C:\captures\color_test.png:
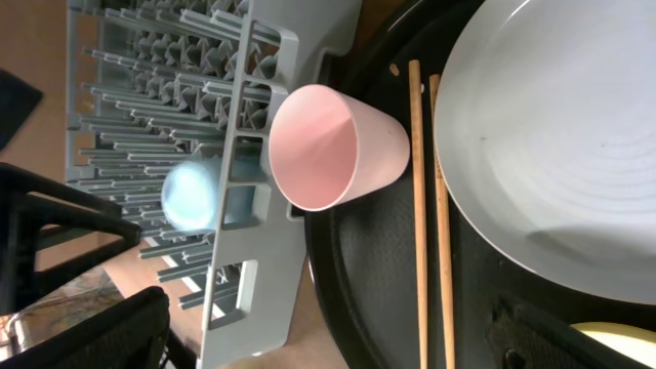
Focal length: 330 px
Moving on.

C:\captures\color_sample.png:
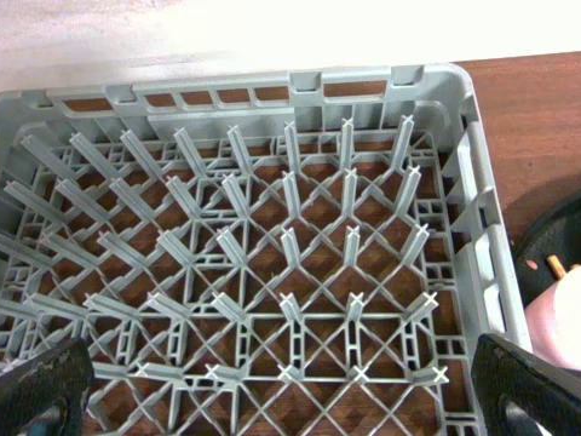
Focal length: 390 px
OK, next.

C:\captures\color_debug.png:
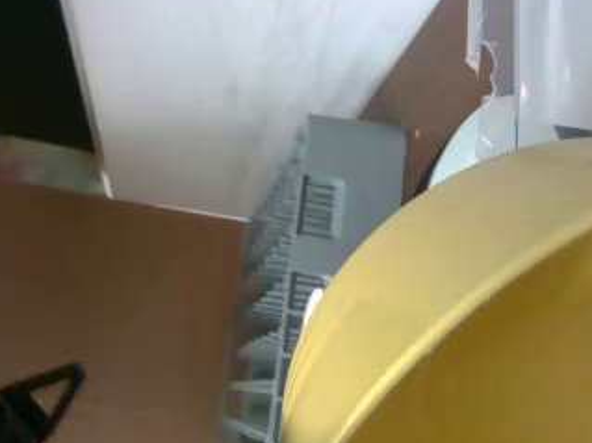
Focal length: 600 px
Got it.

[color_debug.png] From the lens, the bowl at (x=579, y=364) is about 130 mm away.
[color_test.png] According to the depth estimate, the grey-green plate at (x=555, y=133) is 192 mm from the camera.
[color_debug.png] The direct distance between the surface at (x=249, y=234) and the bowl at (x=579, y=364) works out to 929 mm.
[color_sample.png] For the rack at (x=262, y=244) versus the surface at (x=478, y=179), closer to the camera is the surface at (x=478, y=179).
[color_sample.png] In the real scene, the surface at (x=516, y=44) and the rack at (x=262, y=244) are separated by 391 mm, point to point.
